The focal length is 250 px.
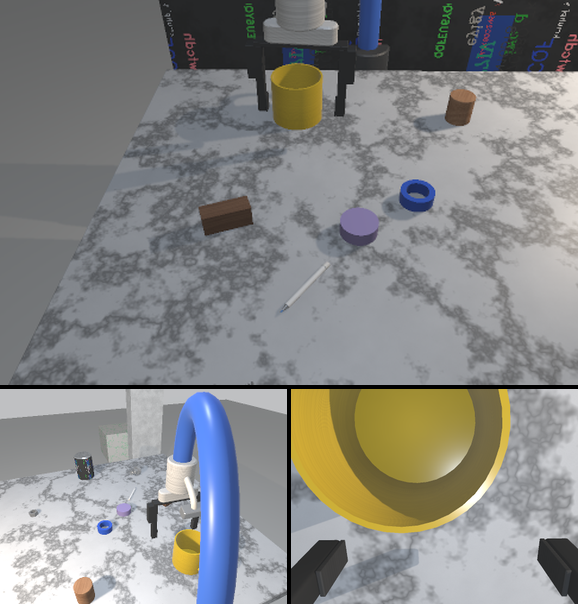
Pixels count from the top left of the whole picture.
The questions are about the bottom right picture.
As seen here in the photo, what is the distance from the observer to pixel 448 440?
0.167 m

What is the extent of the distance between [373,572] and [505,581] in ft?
0.364

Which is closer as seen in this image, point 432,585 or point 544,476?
point 544,476

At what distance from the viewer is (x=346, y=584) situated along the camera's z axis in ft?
0.689

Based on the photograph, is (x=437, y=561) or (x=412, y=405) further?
(x=437, y=561)

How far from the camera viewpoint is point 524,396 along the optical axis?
161 millimetres

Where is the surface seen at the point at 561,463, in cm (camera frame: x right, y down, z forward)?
(9.0, -2.3, 17.4)

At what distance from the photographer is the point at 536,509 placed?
0.185 metres

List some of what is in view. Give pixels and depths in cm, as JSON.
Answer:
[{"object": "mug", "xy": [399, 452], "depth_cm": 17.0}]

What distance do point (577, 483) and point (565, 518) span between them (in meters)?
0.029

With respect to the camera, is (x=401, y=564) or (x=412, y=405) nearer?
(x=412, y=405)

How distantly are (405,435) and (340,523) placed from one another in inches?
3.42

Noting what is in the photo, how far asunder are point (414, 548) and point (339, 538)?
0.198 ft

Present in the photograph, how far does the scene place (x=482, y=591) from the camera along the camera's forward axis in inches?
8.23

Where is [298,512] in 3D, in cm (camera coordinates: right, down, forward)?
(-10.6, 1.2, 19.0)

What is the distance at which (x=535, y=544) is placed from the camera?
7.65 inches

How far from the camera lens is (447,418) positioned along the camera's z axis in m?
0.163

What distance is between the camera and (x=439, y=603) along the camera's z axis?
0.214 metres
